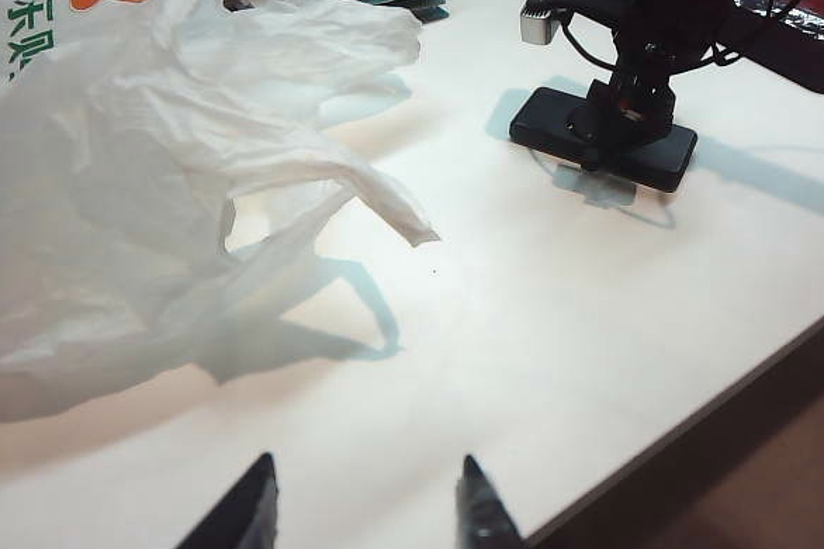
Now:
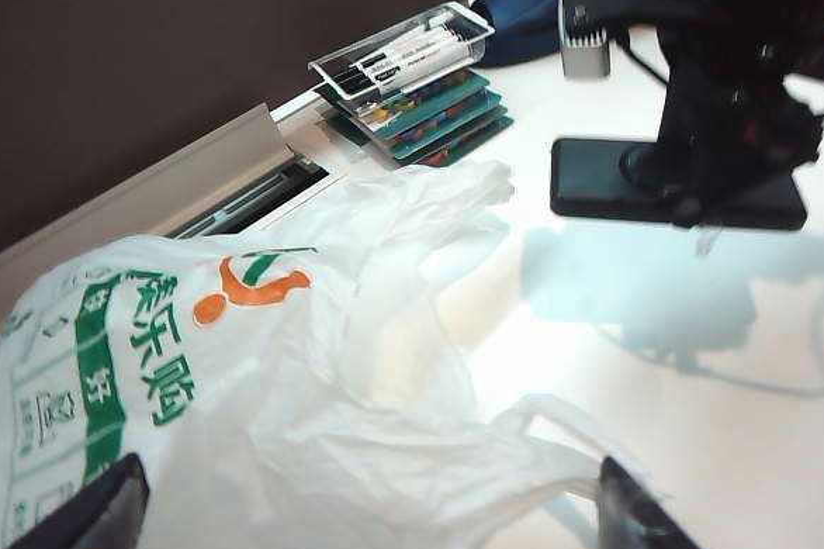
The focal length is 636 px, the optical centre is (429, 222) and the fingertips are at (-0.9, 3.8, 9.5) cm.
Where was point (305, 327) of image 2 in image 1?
[159, 8]
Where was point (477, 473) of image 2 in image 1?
[271, 145]
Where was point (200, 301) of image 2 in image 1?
out of view
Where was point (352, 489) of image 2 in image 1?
[159, 130]
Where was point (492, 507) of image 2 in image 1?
[274, 168]
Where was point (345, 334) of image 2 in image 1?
[191, 13]
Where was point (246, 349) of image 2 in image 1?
[107, 30]
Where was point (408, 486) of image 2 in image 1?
[209, 139]
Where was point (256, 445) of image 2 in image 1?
[89, 93]
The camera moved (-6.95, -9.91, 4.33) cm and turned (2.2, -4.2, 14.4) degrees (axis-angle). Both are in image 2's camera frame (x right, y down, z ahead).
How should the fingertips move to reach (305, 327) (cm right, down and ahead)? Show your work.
Same point in image 1: (159, 8)
Lens distortion: small
Without the rotation = (159, 8) rotated by (-2.2, 4.2, -14.4) degrees = (175, 105)
Parallax in y = 105 - 327 = -222 px
Pixels from centre = 105 - 222 = -117 px
Depth = (focal length * move down - pixels from centre * move ahead) / parallax = (636 * (-9.91) - (-117) * 4.33) / (-222) = (-6302.76 - (-506.61)) / (-222) = -5796.15 / (-222) = 26.1 cm
Right of the camera = (x - centre x) * depth / focal length = (305 - 429) * 26.1 / 636 = -5.1 cm
Down from the camera = (y - centre y) * depth / focal length = (327 - 222) * 26.1 / 636 = 4.3 cm
From the fingertips = (right, down, depth) - fingertips = (-5.1, 4.3, 26.1) - (-0.9, 3.8, 9.5) = (-4.2, 0.5, 16.6) cm
Between the fingers? no
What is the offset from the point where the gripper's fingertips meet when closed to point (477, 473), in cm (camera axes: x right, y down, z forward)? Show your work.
Same point in image 1: (271, 145)
Lens distortion: small
Without the rotation = (271, 145) rotated by (-2.2, 4.2, -14.4) degrees = (309, 206)
Parallax in y = 206 - 473 = -267 px
Pixels from centre = 206 - 222 = -16 px
Depth = (focal length * move down - pixels from centre * move ahead) / parallax = (636 * (-9.91) - (-16) * 4.33) / (-267) = (-6302.76 - (-69.28)) / (-267) = -6233.48 / (-267) = 23.3 cm
Right of the camera = (x - centre x) * depth / focal length = (477 - 429) * 23.3 / 636 = 1.8 cm
Down from the camera = (y - centre y) * depth / focal length = (473 - 222) * 23.3 / 636 = 9.2 cm
From the fingertips = (right, down, depth) - fingertips = (1.8, 9.2, 23.3) - (-0.9, 3.8, 9.5) = (2.7, 5.4, 13.8) cm
Between the fingers? no
